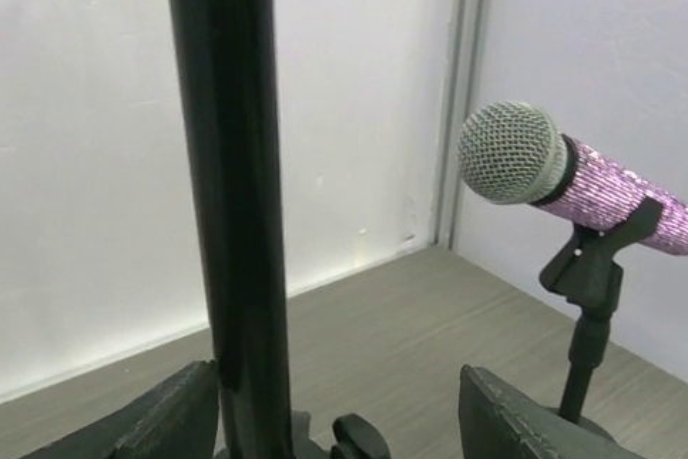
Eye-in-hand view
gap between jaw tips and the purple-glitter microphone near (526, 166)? 186 millimetres
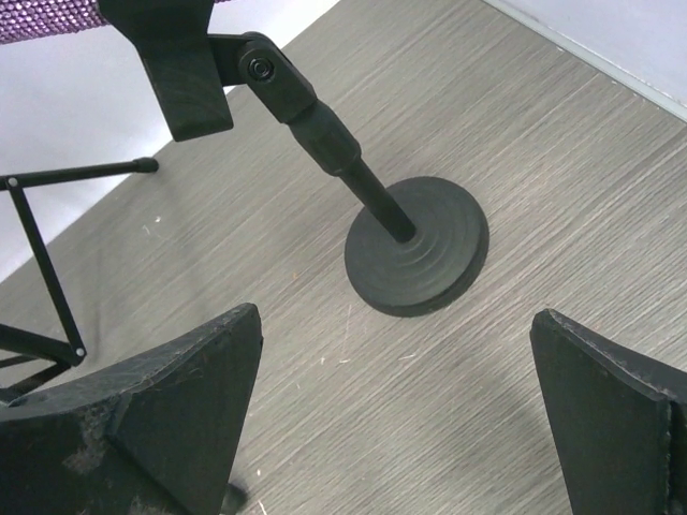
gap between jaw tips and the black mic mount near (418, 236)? 178 millimetres
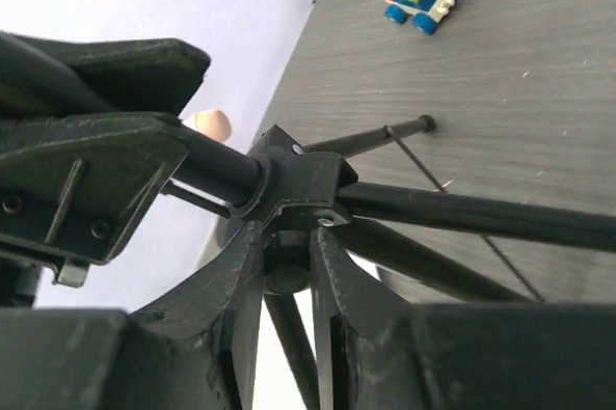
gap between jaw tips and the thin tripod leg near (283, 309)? 47 millimetres
